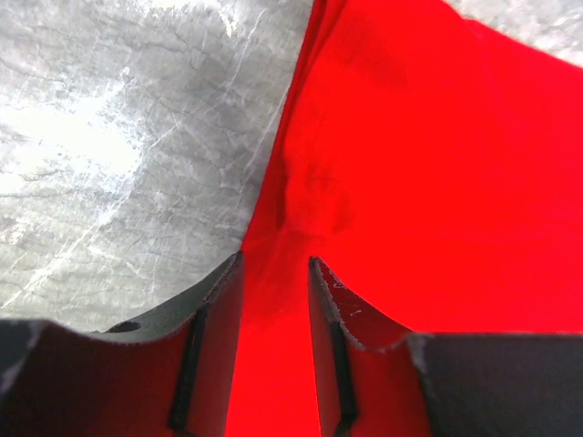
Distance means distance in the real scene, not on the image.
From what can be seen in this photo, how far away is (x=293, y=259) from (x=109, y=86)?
0.12 metres

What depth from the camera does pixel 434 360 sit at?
3.2 centimetres

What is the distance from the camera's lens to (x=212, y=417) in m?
0.09

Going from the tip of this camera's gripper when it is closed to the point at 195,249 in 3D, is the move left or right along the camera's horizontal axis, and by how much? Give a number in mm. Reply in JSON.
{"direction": "left", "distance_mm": 41}

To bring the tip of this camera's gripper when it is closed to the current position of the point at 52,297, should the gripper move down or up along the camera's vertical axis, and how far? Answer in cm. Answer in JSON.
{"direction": "down", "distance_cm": 1.9}

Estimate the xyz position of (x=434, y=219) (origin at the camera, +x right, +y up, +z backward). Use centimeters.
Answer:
(8.1, 0.1, -20.0)

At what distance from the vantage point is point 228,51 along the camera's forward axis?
14.1 centimetres

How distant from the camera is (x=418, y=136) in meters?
0.18

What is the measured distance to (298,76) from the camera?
151 mm

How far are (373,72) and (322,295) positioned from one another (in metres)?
0.11

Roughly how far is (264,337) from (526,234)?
174 mm

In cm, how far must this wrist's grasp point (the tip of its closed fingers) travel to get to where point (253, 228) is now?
3.4

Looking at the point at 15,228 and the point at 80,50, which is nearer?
the point at 80,50

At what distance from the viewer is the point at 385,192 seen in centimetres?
18.5

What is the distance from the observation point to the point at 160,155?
15.2 cm

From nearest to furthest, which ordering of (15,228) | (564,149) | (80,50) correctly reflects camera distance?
1. (80,50)
2. (15,228)
3. (564,149)

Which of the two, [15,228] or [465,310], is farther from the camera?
[465,310]

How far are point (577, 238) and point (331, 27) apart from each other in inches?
8.40

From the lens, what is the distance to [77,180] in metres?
0.15

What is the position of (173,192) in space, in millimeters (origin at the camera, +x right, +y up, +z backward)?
(-52, 13, -160)

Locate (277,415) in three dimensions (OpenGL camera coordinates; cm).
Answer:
(-0.9, -13.0, -23.7)

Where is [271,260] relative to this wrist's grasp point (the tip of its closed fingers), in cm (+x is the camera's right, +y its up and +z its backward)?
(-0.4, -0.3, -3.9)

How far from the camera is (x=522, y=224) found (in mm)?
216

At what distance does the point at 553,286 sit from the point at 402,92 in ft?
0.61

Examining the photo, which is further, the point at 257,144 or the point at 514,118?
the point at 514,118

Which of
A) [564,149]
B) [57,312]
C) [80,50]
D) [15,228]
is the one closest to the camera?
[80,50]

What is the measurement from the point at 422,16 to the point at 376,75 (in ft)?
0.10
